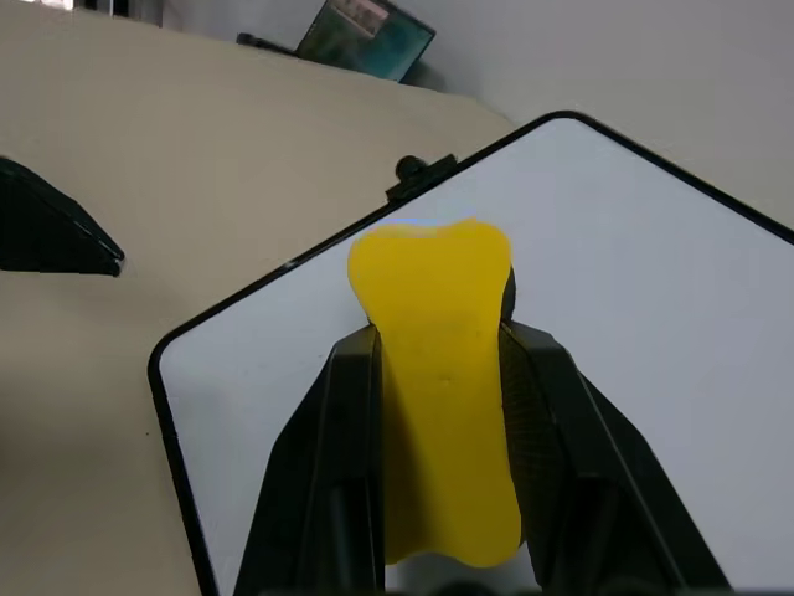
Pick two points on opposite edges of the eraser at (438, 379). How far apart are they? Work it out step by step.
Real size ~ 6.5 cm
Endpoints: (427, 227), (453, 558)
Size in the image = sqrt((453 - 427)**2 + (558 - 227)**2) = 332 px
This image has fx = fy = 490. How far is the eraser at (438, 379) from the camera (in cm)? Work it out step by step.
Depth = focal length * real size / size in the image = 490 * 6.5 / 332 = 9.6 cm
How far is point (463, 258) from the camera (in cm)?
10.3
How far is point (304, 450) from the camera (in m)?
0.066
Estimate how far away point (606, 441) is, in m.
0.064
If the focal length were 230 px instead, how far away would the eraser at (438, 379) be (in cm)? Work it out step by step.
Depth = focal length * real size / size in the image = 230 * 6.5 / 332 = 4.5 cm
